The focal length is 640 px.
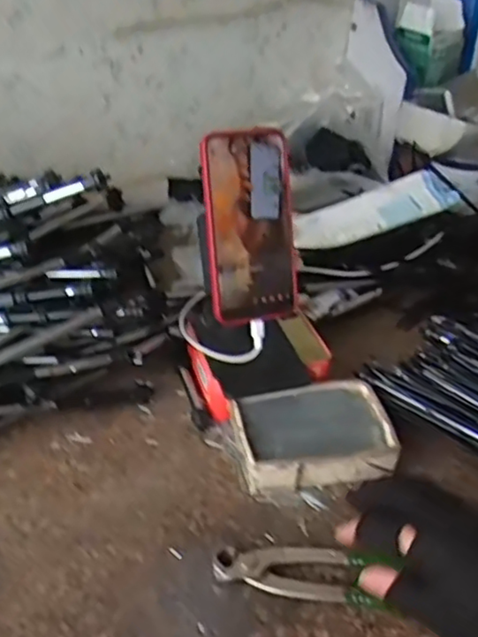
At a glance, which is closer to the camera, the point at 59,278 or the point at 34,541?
the point at 34,541

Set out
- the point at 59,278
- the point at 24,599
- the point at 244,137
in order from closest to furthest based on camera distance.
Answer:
the point at 24,599 → the point at 244,137 → the point at 59,278

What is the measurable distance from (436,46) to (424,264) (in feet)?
1.187

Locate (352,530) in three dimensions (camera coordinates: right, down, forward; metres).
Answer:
(0.075, 0.141, 0.440)

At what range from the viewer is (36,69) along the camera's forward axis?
29.41 inches

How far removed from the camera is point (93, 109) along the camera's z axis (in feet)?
2.663

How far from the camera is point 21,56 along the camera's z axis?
726 mm

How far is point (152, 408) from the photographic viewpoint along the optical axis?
610mm

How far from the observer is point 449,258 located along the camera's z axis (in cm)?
81.6

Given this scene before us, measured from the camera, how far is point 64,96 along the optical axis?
0.785m

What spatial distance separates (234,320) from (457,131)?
0.464 m

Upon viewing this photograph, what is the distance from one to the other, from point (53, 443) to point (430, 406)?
34.1cm

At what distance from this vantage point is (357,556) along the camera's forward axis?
0.490m

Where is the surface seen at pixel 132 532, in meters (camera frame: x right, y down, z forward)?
(-0.084, 0.166, 0.507)

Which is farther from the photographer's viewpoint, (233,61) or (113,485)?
(233,61)

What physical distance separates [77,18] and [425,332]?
53.9cm

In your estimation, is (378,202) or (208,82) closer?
(378,202)

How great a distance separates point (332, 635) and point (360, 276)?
410 millimetres

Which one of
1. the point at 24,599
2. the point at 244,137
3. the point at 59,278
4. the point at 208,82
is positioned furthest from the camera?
the point at 208,82

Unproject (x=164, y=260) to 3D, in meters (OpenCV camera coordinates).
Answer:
(-0.094, -0.074, 0.798)

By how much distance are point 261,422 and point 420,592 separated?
19.7 centimetres

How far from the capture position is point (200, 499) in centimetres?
53.2

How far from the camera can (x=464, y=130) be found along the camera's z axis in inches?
32.69
